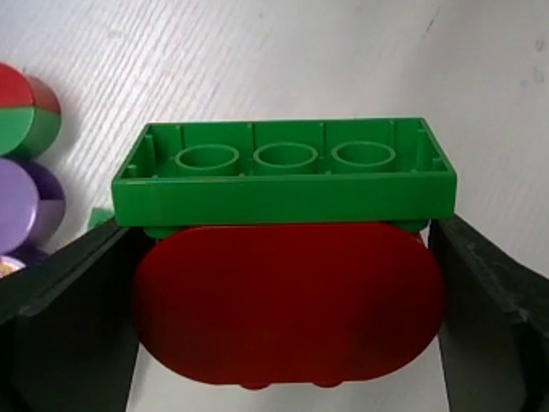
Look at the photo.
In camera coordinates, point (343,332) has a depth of 13.0 centimeters.
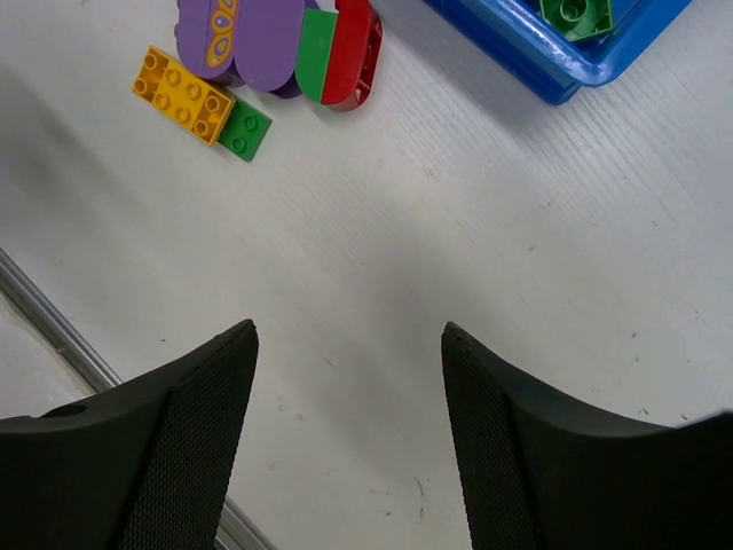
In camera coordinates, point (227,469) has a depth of 12.2 centimeters.
